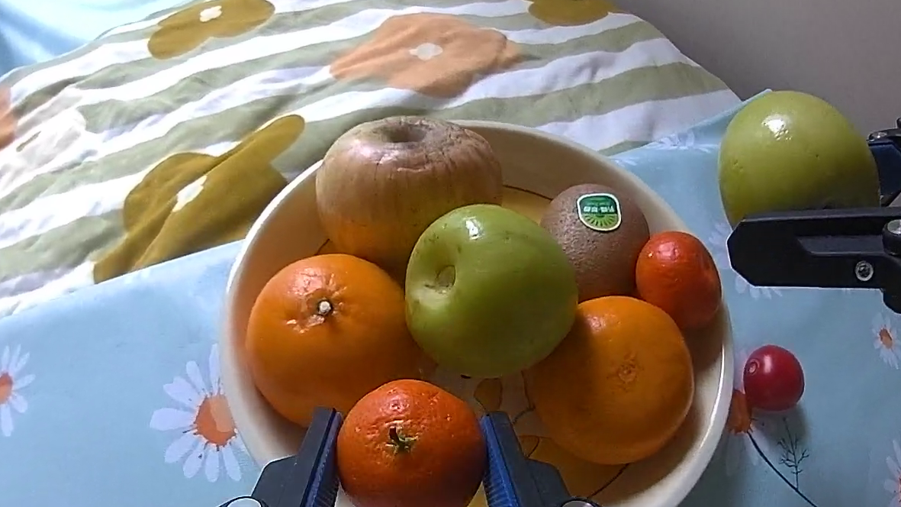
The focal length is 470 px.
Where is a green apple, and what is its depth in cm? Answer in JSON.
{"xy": [490, 279], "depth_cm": 12.5}
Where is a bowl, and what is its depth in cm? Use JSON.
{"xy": [540, 165], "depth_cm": 22.2}
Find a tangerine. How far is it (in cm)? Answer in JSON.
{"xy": [613, 395], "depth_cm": 13.2}
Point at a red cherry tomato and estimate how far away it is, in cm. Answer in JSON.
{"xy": [773, 382], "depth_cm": 15.9}
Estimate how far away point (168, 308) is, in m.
0.210
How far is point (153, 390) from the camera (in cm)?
18.7
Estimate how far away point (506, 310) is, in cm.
12.7
